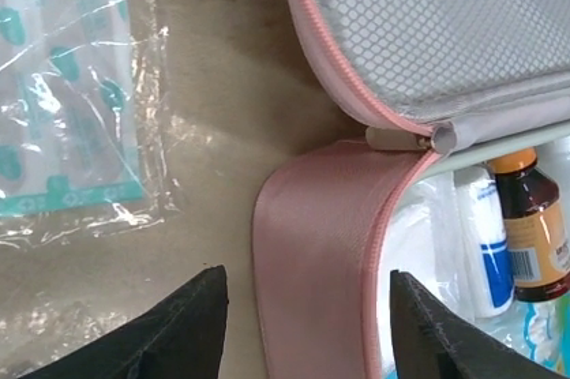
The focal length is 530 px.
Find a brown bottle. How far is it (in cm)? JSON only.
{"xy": [543, 271], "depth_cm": 30.1}
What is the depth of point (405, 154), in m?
0.189
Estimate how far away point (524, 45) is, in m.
0.224
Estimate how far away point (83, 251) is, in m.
0.196
